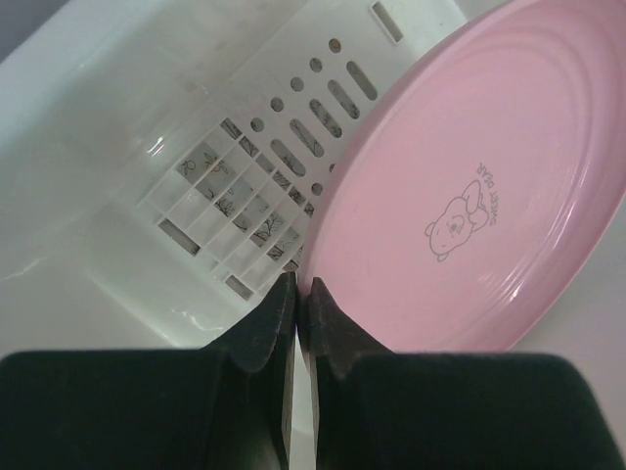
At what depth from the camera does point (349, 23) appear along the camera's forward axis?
0.808ft

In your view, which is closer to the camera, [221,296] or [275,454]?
[275,454]

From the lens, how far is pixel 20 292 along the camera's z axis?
0.21m

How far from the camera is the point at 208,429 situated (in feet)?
0.11

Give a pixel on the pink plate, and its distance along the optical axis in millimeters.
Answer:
[479,196], 181 millimeters

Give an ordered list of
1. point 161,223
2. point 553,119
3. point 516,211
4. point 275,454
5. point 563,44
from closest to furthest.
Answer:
1. point 275,454
2. point 563,44
3. point 553,119
4. point 516,211
5. point 161,223

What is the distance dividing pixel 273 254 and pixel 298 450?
0.15m

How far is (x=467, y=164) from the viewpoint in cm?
16.5

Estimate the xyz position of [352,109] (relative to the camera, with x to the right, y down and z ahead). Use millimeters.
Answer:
(32, -86, 256)

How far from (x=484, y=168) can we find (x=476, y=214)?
0.080 ft

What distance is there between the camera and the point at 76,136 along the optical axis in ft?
0.68

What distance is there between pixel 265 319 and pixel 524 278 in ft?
0.62

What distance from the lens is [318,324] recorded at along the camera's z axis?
0.10 metres

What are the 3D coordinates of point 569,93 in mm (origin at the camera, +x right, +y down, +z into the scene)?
(118, -64, 169)

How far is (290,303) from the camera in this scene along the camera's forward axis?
118 mm

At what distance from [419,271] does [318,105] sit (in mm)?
130

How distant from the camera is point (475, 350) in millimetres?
227

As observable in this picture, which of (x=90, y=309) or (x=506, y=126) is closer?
(x=506, y=126)
